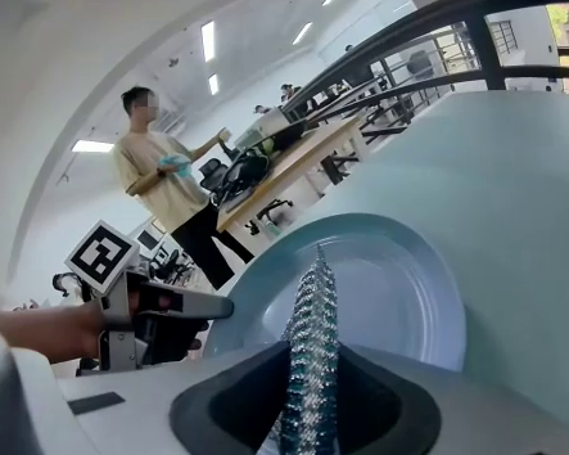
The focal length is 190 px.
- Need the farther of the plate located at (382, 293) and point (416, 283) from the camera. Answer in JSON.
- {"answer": "plate located at (382, 293)"}
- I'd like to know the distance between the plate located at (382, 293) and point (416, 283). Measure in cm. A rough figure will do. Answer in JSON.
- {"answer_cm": 3}
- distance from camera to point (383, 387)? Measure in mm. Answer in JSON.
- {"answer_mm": 51}
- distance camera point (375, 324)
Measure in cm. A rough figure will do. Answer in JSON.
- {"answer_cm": 13}
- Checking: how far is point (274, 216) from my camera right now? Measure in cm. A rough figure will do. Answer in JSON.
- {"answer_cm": 279}
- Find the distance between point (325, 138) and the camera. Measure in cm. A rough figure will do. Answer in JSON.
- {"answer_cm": 81}
